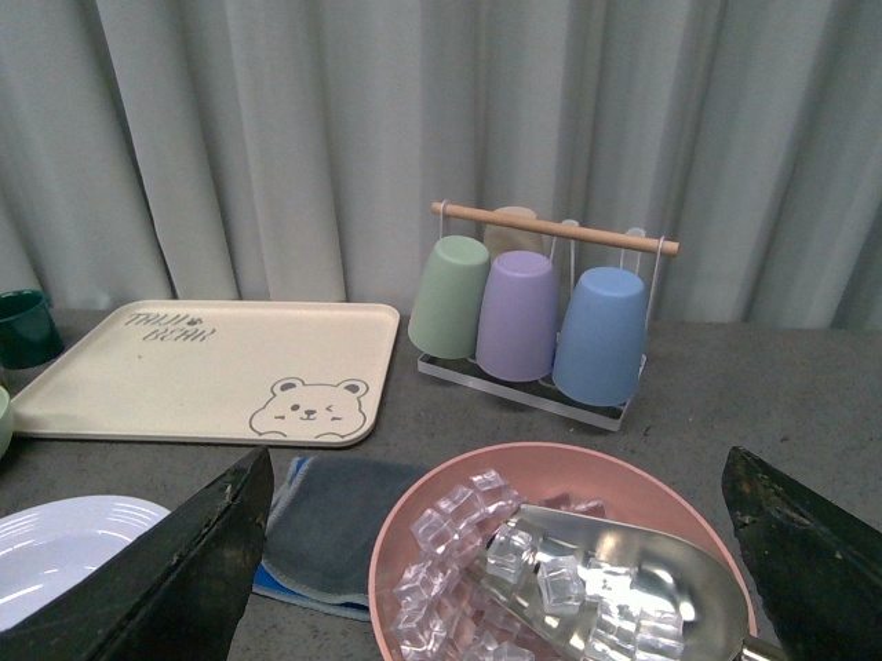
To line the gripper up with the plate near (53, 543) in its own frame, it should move 29.8 cm to the left and 26.6 cm down.
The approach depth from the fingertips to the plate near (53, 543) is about 19.6 cm.
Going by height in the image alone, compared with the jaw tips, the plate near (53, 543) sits lower.
